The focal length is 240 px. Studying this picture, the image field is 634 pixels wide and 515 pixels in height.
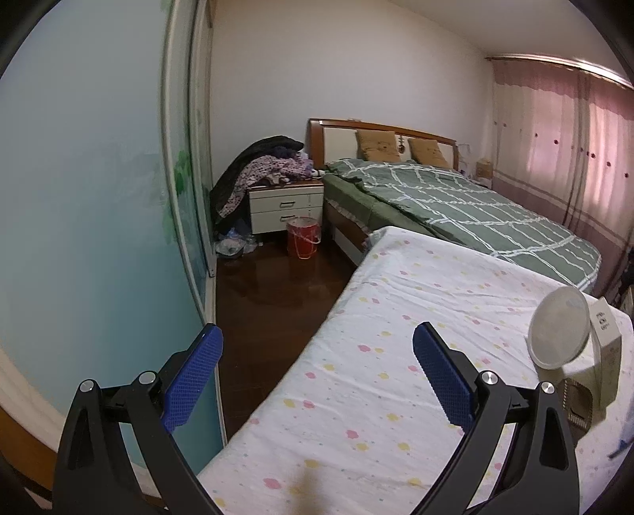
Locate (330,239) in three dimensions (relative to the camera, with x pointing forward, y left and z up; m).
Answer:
(1.990, -0.131, 0.173)

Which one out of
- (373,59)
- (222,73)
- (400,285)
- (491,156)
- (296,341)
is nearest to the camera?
(400,285)

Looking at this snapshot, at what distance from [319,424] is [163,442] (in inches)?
5.51

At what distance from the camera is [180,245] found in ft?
2.342

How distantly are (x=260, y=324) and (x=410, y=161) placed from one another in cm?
215.9

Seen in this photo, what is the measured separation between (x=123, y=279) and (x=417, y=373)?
0.421 m

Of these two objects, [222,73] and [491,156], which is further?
[491,156]

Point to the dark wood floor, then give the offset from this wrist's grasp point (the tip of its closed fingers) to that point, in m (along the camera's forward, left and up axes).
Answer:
(270, 301), offset (1.301, 0.265, -0.209)

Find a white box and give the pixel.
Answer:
[606, 349]

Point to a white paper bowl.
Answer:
[558, 325]

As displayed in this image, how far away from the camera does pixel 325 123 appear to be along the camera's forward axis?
77.42 inches

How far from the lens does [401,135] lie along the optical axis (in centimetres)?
221.3

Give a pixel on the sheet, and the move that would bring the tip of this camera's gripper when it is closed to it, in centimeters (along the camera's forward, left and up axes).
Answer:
(396,357), offset (7.5, -7.7, -5.5)

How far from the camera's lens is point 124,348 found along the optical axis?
258 mm

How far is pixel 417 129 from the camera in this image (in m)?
2.281

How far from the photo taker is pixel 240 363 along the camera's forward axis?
1038 millimetres

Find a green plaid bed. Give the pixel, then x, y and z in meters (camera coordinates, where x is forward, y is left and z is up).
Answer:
(456,206), at (1.343, -0.909, 0.348)

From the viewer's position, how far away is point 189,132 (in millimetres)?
1099

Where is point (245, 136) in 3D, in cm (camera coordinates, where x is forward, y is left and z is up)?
(186.7, 59.9, 108.1)

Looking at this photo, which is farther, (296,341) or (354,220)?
(354,220)

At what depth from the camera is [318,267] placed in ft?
5.775

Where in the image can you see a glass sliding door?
(79,238)

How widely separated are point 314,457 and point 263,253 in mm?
1840
